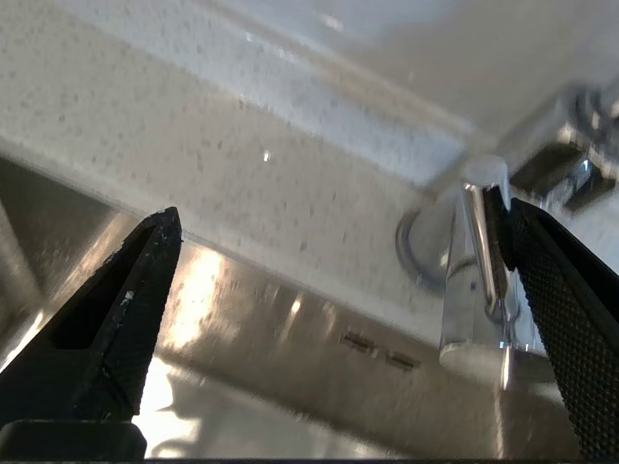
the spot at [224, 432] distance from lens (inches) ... 14.0
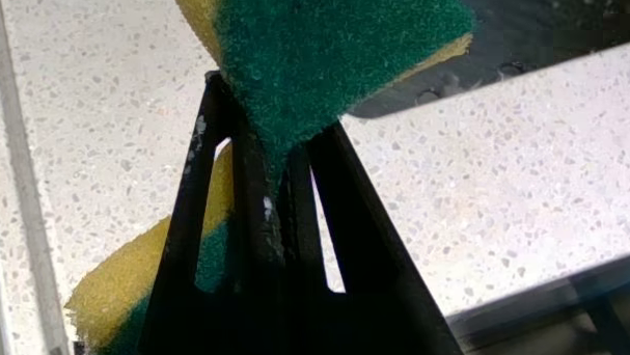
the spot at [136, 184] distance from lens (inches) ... 11.7
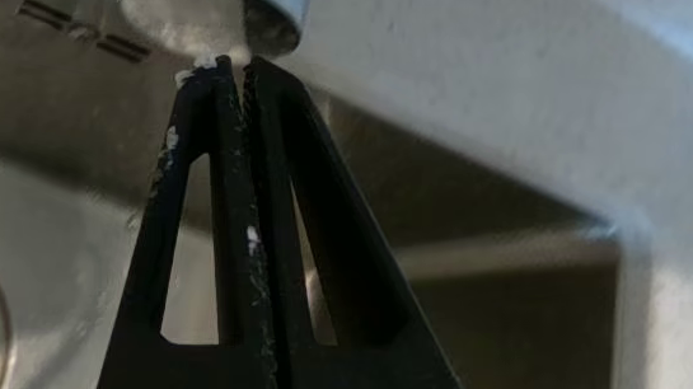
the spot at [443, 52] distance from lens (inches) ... 12.9
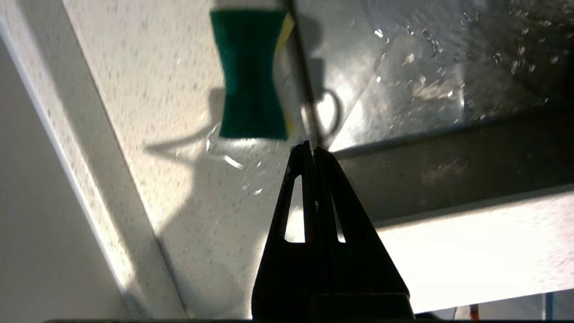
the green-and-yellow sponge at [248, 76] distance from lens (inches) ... 8.4
